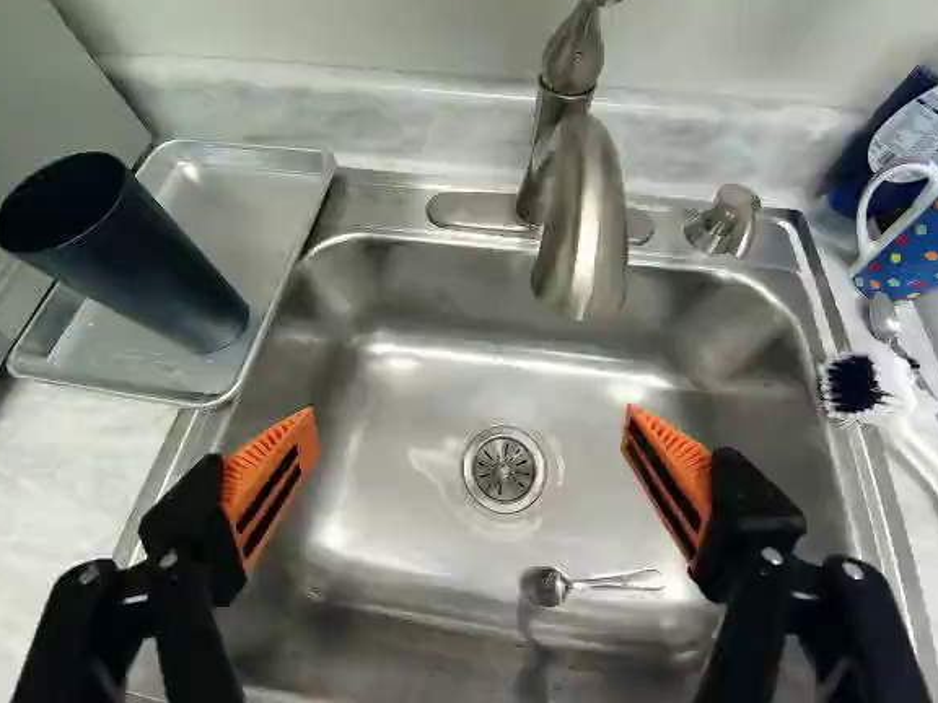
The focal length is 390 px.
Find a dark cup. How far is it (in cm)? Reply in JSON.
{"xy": [129, 256], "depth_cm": 25.9}
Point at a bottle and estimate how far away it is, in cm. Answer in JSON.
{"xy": [894, 130], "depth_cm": 34.9}
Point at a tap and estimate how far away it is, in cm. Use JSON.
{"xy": [583, 225], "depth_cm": 19.7}
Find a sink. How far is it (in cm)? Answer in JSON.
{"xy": [394, 402], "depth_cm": 57.0}
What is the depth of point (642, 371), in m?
0.56
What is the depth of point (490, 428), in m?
0.56
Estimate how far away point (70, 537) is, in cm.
30.7
